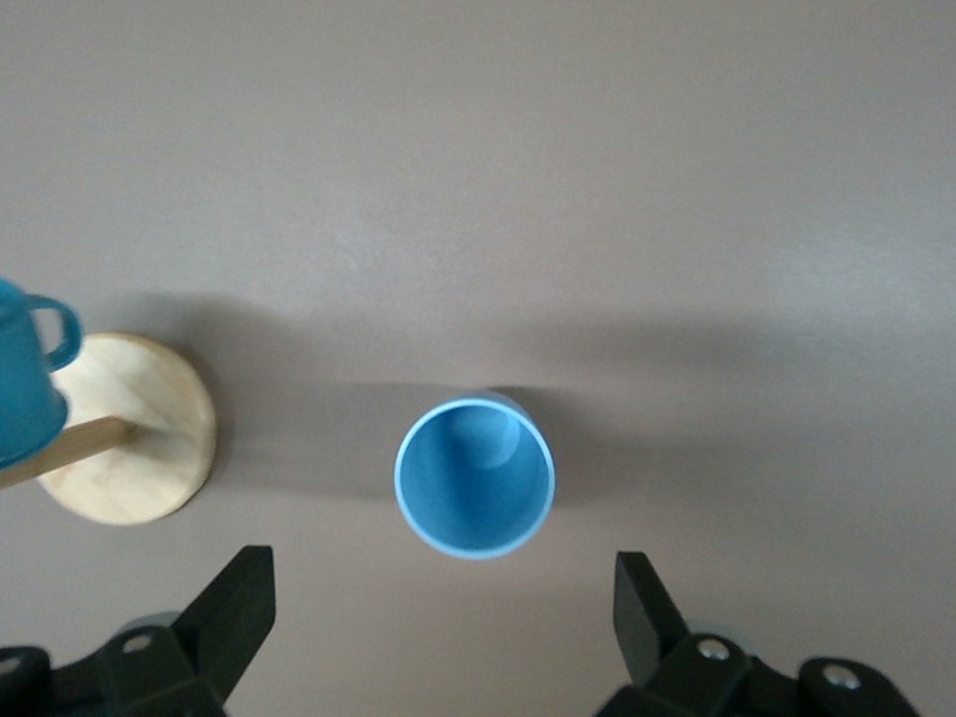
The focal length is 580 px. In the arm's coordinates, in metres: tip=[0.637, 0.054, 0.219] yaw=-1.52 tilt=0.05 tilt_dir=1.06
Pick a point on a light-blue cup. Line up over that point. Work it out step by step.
Light-blue cup: at (472, 463)
Going straight down, the gripper lands at: (482, 439)
Error right in the image ≈ -0.007 m
Error up in the image ≈ -0.016 m
Image right, in the arm's axes = (cos(yaw), sin(yaw)) = (cos(-1.52), sin(-1.52)) = (0.051, -0.999)
Image up, in the arm's axes = (-sin(yaw), cos(yaw)) = (0.999, 0.051)
Move = error right × image right + error up × image up = -0.007 × (0.051, -0.999) + (-0.016) × (0.999, 0.051) = (-0.016, 0.006) m
New position = tip + move = (0.637, 0.054) + (-0.016, 0.006) = (0.621, 0.060) m
Length of the move = √((-0.016)² + 0.006²) = 0.017 m
Lined up to begin with (within 0.02 m)? 0.017 < 0.02, so yes
